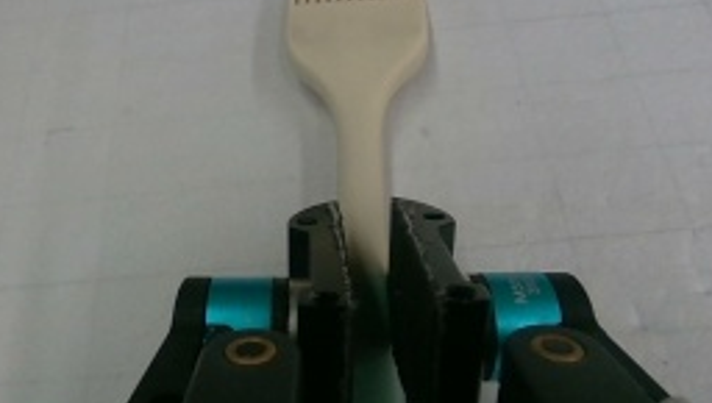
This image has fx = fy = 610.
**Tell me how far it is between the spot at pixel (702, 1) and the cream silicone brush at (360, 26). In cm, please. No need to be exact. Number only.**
8

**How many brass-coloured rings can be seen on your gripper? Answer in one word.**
Two

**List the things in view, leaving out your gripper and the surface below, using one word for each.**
Utensil

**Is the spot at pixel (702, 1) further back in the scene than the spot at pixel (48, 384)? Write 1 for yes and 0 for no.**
1

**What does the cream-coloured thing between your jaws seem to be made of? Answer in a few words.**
Plastic or silicone

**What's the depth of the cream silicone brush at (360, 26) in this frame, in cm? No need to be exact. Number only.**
14

